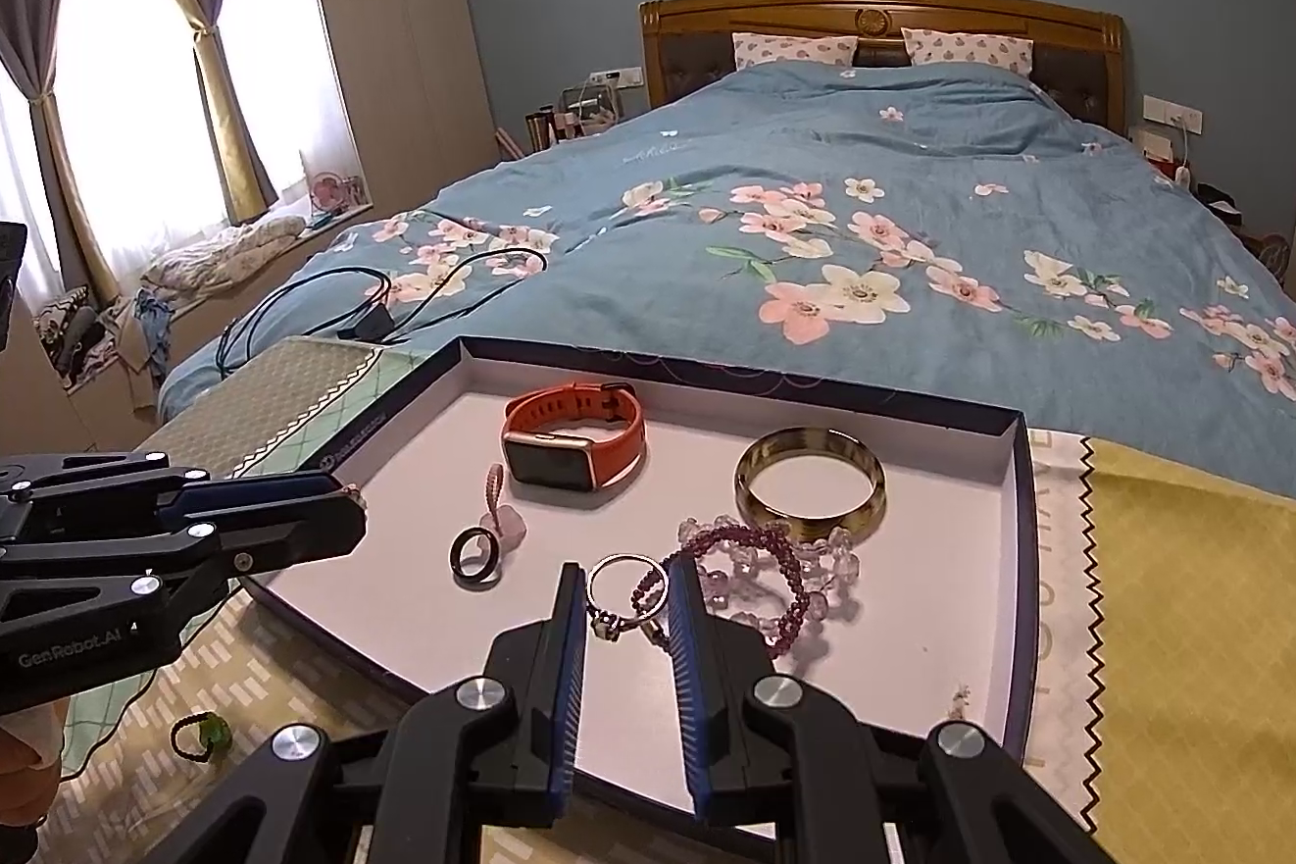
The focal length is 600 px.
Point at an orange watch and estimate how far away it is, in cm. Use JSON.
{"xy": [540, 455], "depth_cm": 25.3}
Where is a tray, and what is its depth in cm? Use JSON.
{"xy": [938, 628], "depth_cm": 17.4}
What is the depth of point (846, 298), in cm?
49.5
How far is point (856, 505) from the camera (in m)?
0.224
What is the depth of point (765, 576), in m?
0.207
